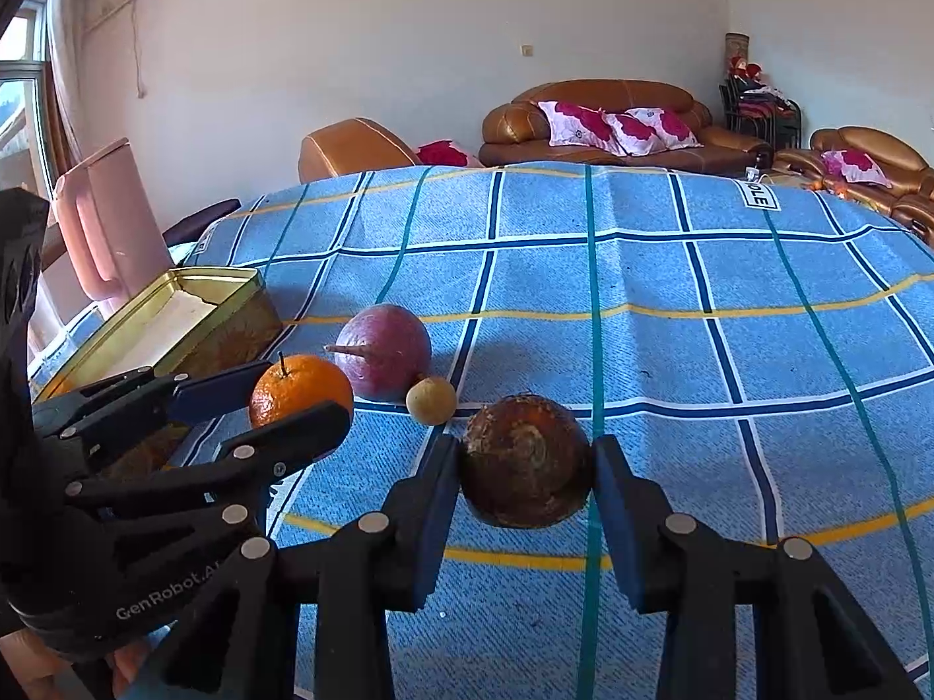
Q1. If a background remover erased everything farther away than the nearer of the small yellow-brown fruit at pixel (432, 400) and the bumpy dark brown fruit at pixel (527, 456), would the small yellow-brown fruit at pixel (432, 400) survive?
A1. no

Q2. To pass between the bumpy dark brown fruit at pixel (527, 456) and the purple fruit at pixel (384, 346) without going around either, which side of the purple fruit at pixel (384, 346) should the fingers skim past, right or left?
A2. right

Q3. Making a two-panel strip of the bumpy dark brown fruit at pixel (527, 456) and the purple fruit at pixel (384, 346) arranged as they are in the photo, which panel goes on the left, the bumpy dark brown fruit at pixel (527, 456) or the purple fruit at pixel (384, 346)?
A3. the purple fruit

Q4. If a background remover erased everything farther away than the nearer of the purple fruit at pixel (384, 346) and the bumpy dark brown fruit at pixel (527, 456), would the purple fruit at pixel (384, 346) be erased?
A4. yes

